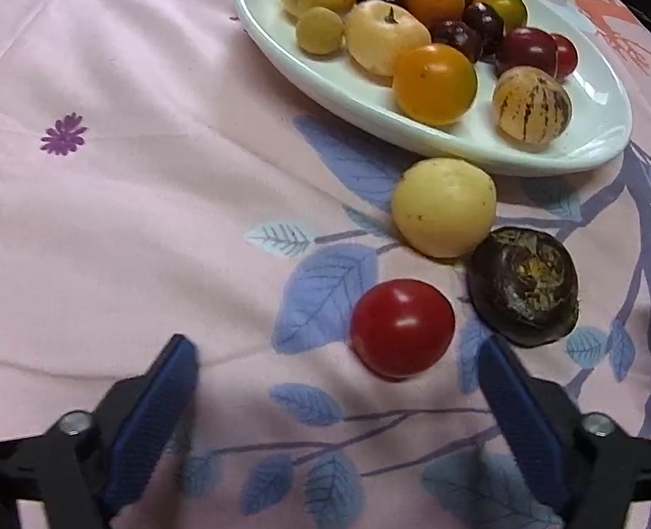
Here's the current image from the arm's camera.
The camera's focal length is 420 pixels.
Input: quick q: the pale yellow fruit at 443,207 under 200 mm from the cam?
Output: yes
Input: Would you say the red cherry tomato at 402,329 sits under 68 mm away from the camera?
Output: no
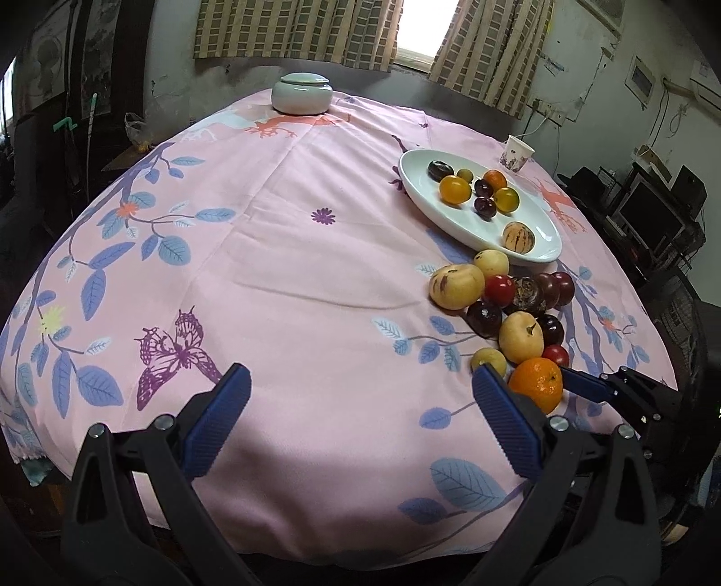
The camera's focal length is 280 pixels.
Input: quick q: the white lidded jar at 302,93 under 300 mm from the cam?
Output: no
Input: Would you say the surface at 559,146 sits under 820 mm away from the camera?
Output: no
